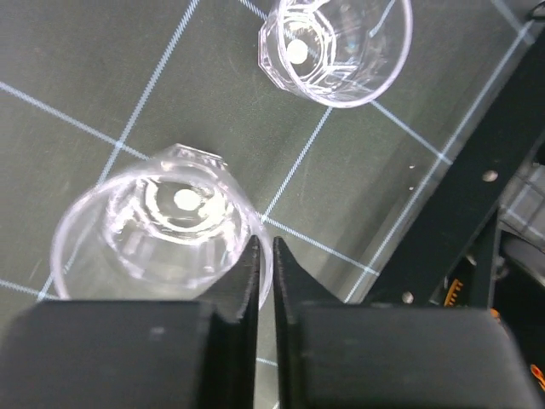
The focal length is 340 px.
**Question:** The spot at pixel (206,72) is how far from the spot at pixel (125,53)?
Options: 30 millimeters | 67 millimeters | 44 millimeters | 100 millimeters
**Answer:** 44 millimeters

**Question:** The spot at pixel (507,116) is how far from the spot at pixel (9,289)?
Options: 70 millimeters | 154 millimeters | 336 millimeters | 32 millimeters
**Answer:** 336 millimeters

**Question:** The spot at pixel (404,146) is how far from the spot at pixel (97,217)?
Options: 368 millimeters | 217 millimeters | 622 millimeters | 1053 millimeters
**Answer:** 217 millimeters

**Question:** closest to cam between the spot at pixel (97,217) and the spot at pixel (330,219)?
Options: the spot at pixel (97,217) | the spot at pixel (330,219)
**Answer:** the spot at pixel (97,217)

**Question:** I need to know if the spot at pixel (9,289) is closer than 100 millimeters to the camera.
Options: Yes | No
**Answer:** No

**Question:** Which object, the spot at pixel (507,116) or the spot at pixel (125,53), has more distance to the camera?
Options: the spot at pixel (125,53) | the spot at pixel (507,116)
**Answer:** the spot at pixel (507,116)

